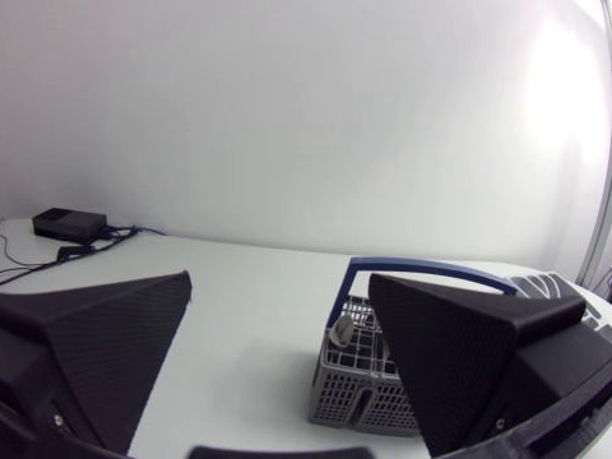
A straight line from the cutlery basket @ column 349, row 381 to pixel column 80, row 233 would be 0.737 m long.
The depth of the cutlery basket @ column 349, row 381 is 0.271 m.
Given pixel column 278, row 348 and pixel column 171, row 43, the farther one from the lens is pixel column 171, row 43.
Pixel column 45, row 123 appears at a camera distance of 0.620 m.
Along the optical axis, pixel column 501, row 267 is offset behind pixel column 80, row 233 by 0.227 m.
